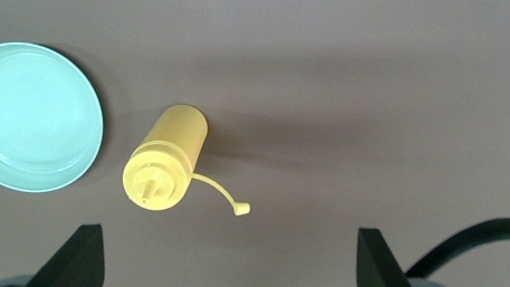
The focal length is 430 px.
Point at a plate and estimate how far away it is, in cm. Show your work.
Position in the image: (22, 106)
Edge pixels: (25, 42), (25, 191)
Size in the image = 191 - 42 = 149 px
True size ≈ 20.0 cm
Distance = focal length · true size / size in the image = 430 · 20.0 / 149 = 57.7 cm
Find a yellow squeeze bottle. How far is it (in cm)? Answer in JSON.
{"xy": [160, 168], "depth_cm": 40.0}
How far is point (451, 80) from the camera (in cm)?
54.2
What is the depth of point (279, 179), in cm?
57.7
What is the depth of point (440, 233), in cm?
58.7
